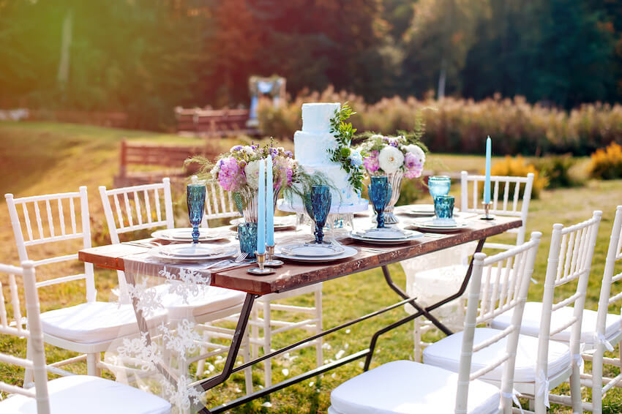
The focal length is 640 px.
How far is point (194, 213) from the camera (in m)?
2.500
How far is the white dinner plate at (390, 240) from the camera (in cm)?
265.8
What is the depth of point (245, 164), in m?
2.363
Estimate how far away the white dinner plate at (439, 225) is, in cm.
294.5
